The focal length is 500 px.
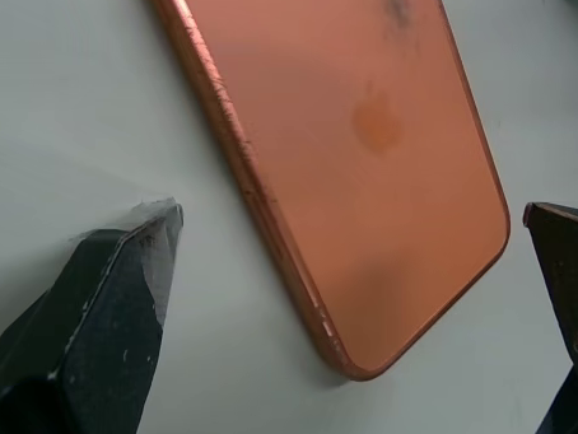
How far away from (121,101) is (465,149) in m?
0.090

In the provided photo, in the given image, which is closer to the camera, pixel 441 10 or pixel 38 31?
pixel 38 31

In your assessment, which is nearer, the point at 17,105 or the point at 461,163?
the point at 17,105

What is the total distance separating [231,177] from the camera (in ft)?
0.352

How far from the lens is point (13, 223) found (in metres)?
0.087

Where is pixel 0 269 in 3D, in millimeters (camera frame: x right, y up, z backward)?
(-49, -9, -86)

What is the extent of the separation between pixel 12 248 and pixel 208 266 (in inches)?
1.45

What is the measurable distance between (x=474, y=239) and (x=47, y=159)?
0.108 meters

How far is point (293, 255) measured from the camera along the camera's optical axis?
108 mm

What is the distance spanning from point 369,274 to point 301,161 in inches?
1.29

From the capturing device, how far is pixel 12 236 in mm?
87

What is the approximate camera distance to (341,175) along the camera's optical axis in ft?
0.369

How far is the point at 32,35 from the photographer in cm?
8.6

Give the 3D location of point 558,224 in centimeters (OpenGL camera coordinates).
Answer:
(4.8, -0.1, -8.9)

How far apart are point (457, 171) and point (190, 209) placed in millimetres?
73

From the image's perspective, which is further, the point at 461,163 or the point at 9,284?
the point at 461,163

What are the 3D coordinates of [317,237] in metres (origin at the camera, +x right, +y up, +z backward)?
(0.006, -0.004, -0.110)

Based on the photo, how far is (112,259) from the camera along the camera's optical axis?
0.070 meters

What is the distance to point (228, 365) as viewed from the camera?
111 mm

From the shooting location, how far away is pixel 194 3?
0.091 metres

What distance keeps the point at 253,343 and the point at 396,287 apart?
0.037m
